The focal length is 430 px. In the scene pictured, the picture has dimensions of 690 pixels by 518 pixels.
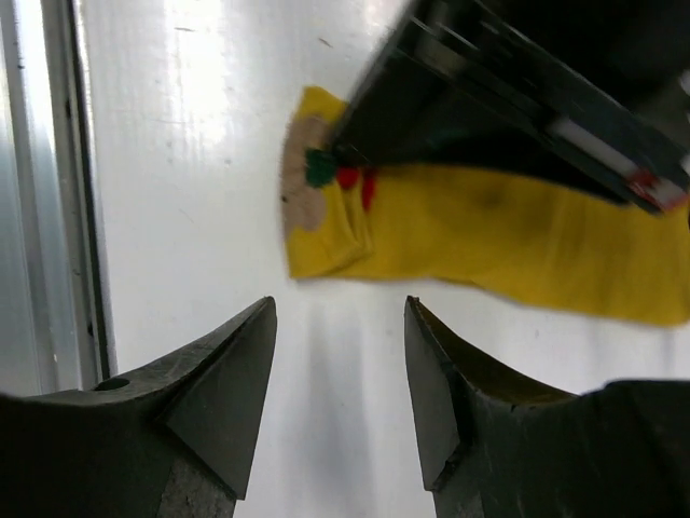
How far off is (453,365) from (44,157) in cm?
20.5

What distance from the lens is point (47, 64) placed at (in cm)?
18.9

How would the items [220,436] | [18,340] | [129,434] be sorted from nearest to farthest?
[129,434] → [220,436] → [18,340]

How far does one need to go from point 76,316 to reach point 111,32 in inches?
5.26

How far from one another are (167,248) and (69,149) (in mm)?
63

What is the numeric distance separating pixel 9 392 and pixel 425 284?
20.8cm

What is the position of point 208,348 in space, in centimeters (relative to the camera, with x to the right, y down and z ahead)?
(-3.4, 2.1, 9.8)

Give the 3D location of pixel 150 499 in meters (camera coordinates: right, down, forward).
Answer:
(-0.032, 0.038, 0.066)

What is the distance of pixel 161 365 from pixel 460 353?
0.07 m

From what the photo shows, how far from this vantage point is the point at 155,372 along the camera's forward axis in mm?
83

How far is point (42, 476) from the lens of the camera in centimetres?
4.5

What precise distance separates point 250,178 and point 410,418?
0.15 metres

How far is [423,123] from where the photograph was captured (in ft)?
0.51

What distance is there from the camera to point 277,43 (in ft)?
0.66

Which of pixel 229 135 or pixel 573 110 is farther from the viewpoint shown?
pixel 229 135

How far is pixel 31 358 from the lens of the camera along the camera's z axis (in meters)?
0.20

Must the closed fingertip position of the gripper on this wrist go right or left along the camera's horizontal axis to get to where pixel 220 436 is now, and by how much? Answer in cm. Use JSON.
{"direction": "left", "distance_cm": 2.3}

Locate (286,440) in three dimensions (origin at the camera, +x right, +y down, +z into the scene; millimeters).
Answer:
(-35, 95, 218)

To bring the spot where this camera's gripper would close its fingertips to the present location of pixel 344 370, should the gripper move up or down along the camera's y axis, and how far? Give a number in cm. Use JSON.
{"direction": "down", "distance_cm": 4.0}

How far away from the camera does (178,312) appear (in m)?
0.21

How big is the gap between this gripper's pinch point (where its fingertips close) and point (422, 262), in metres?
0.07

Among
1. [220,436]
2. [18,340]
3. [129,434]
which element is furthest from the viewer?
[18,340]

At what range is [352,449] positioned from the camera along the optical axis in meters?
0.22

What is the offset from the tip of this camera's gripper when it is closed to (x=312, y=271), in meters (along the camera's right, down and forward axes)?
(-0.014, -0.012, 0.049)

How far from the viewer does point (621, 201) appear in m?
0.14

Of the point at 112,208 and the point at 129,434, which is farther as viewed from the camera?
the point at 112,208

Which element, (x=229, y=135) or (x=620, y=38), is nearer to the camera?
(x=620, y=38)
